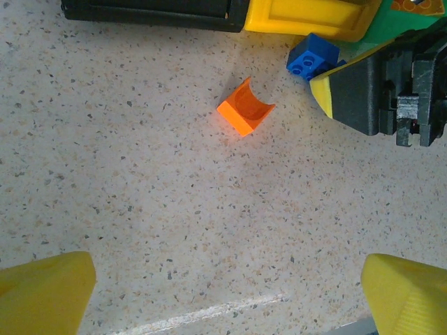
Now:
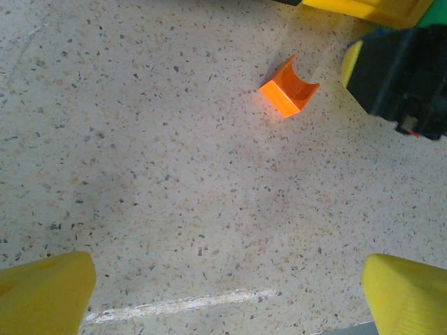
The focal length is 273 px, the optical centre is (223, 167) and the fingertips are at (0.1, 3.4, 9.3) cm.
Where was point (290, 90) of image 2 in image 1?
[246, 111]
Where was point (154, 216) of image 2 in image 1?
[120, 246]
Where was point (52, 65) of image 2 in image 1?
[7, 117]
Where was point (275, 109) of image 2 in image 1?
[233, 128]
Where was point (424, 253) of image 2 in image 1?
[403, 248]
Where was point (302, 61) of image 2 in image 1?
[257, 77]
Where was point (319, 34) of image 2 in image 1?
[271, 49]
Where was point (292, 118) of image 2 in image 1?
[251, 135]
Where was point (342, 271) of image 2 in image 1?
[318, 277]
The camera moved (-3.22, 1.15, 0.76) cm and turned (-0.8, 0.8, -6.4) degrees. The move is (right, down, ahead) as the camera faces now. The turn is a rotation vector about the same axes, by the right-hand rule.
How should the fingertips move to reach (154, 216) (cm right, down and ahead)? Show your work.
In image 1: (120, 246)
Lens distortion: small
Corrected for the turn = (120, 246) rotated by (0.8, -0.8, 6.4) degrees = (108, 230)
Disparity in x = 108 - 154 = -46 px
Pixels from centre = 108 - 223 = -115 px
Depth = (focal length * move right - pixels from centre * move ahead) / disparity = (273 * (-3.22) - (-115) * 0.76) / (-46) = (-879.06 - (-87.4)) / (-46) = -791.66 / (-46) = 17.2 cm
Right of the camera = (x - centre x) * depth / focal length = (154 - 223) * 17.2 / 273 = -4.3 cm
Down from the camera = (y - centre y) * depth / focal length = (216 - 167) * 17.2 / 273 = 3.1 cm
Offset = (right, down, depth) - fingertips = (-4.3, 3.1, 17.2) - (0.1, 3.4, 9.3) = (-4.4, -0.3, 7.9) cm
Between the fingers? no
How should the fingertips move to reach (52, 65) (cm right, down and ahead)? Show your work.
In image 1: (7, 117)
Lens distortion: small
Corrected for the turn = (7, 117) rotated by (0.8, -0.8, 6.4) degrees = (7, 88)
Disparity in x = 7 - 52 = -45 px
Pixels from centre = 7 - 223 = -216 px
Depth = (focal length * move right - pixels from centre * move ahead) / disparity = (273 * (-3.22) - (-216) * 0.76) / (-45) = (-879.06 - (-164.16)) / (-45) = -714.9 / (-45) = 15.9 cm
Right of the camera ≈ -10.1 cm
Down from the camera ≈ -6.0 cm
Offset = (right, down, depth) - fingertips = (-10.1, -6.0, 15.9) - (0.1, 3.4, 9.3) = (-10.2, -9.4, 6.6) cm
Between the fingers? no
